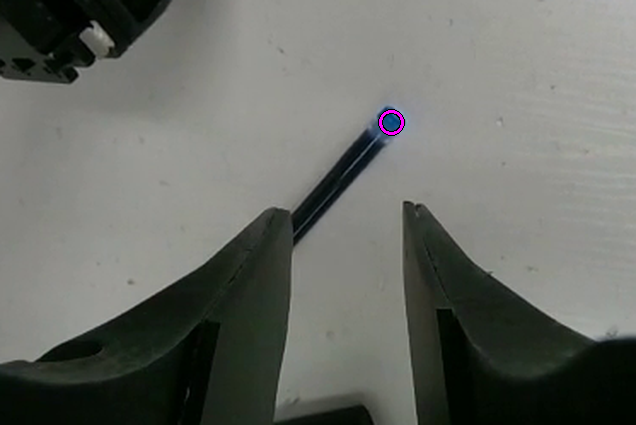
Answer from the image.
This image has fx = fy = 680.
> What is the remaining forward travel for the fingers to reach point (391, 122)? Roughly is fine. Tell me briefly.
Approximately 0.08 metres.
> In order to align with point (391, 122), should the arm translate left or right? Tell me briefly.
Right, I think.
